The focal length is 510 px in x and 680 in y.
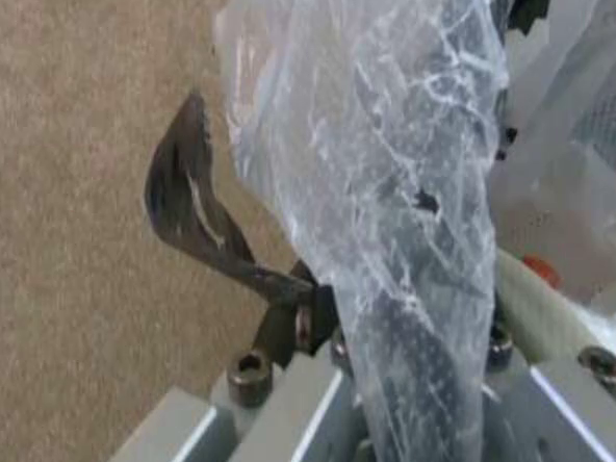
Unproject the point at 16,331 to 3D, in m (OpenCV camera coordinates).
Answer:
(-0.223, 0.058, 0.406)

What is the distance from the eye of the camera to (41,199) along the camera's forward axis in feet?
1.444

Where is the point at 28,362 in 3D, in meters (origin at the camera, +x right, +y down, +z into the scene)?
(-0.211, 0.075, 0.401)

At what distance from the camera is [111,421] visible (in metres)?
0.398

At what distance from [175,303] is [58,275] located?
0.093m

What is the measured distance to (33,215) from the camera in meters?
0.436

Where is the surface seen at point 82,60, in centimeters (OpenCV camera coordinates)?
(-20.8, -11.8, 48.6)

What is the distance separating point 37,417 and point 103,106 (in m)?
0.207

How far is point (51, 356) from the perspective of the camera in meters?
0.405

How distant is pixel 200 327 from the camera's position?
1.421 feet

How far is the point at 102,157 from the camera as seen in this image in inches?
18.15

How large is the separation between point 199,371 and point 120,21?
26.9 cm

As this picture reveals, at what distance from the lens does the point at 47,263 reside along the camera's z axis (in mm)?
426

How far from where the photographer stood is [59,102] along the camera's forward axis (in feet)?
1.537

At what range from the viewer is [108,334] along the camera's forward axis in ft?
1.370
